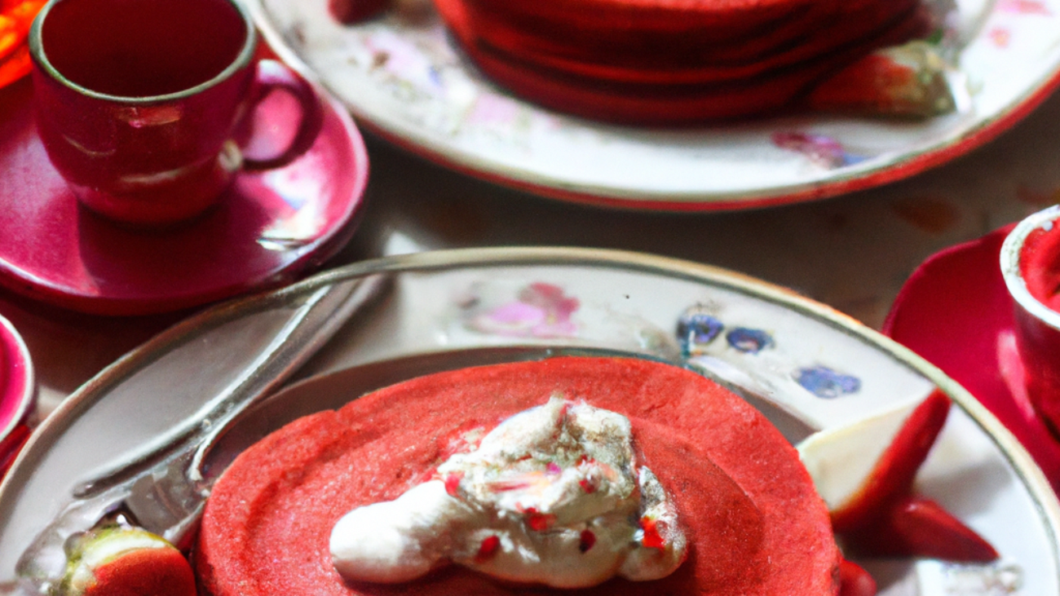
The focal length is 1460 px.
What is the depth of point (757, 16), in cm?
37.0
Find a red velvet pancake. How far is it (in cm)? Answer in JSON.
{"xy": [417, 432], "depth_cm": 30.7}
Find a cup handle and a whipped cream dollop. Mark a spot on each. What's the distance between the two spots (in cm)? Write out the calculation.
Cup handle: pixel (306, 101), depth: about 37.1 cm
Whipped cream dollop: pixel (525, 508), depth: about 27.6 cm
Offset across the image: about 10.6 cm
Depth offset = 37.1 - 27.6 = 9.5 cm
Total distance = sqrt(offset across the image^2 + depth offset^2) = sqrt(10.6^2 + 9.5^2) = 14.2 cm
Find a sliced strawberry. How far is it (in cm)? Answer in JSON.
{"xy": [920, 535], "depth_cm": 30.2}
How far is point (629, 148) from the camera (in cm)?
37.8
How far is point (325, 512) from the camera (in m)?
0.294
